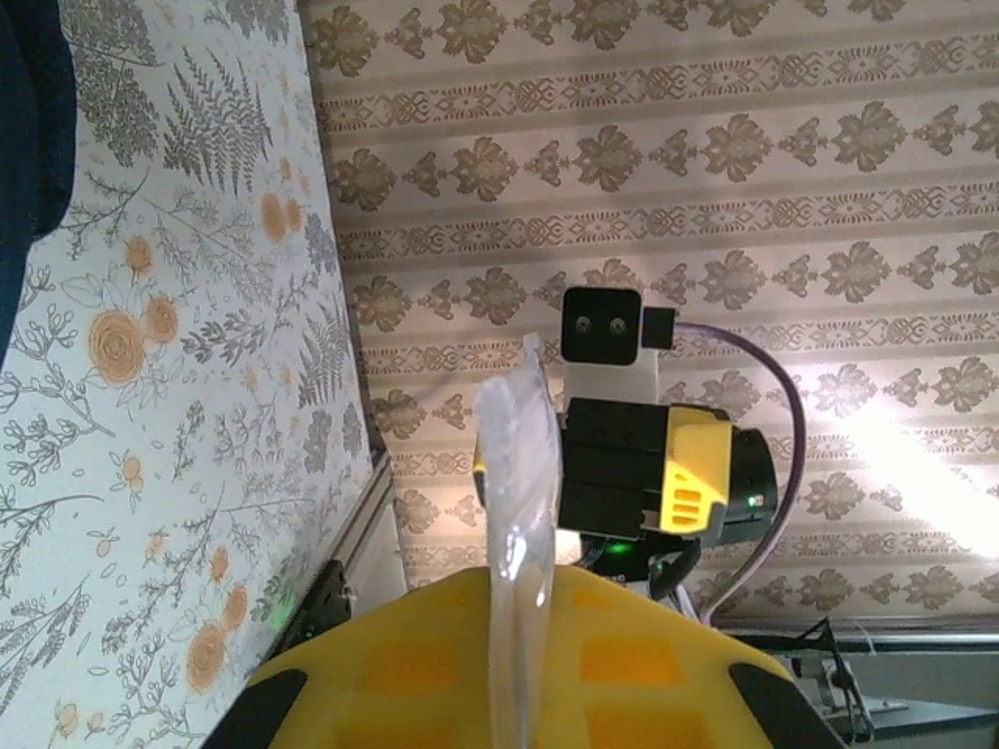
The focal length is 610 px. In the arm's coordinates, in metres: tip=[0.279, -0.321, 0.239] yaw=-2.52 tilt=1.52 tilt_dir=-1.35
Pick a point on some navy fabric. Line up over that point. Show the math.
Navy fabric: at (36, 63)
Spot straight below the gripper: left of the image
Offset right in the image ≈ -0.033 m, ignoring height (the point only appears right of the landing spot because of the viewpoint)
Offset up in the image ≈ 0.172 m
Image right, in the arm's axes = (cos(yaw), sin(yaw)) = (cos(-2.52), sin(-2.52)) = (-0.813, -0.582)
Image up, in the arm's axes = (-sin(yaw), cos(yaw)) = (0.582, -0.813)
Move = offset right × image right + offset up × image up = -0.033 × (-0.813, -0.582) + 0.172 × (0.582, -0.813) = (0.127, -0.121) m
Target = tip + move = (0.279, -0.321) + (0.127, -0.121) = (0.406, -0.442) m
Distance to move = √(0.127² + (-0.121)²) = 0.175 m
Lined up before the move (within 0.02 m)? 0.175 ≥ 0.02, so no
